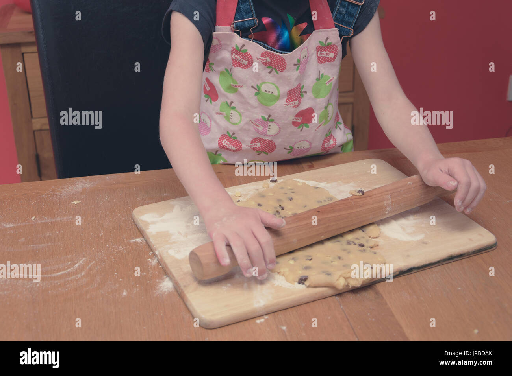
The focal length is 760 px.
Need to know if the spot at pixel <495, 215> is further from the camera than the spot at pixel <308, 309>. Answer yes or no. yes
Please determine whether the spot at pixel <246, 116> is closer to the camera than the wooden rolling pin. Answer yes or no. no
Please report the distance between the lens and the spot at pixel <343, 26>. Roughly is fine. 53 in
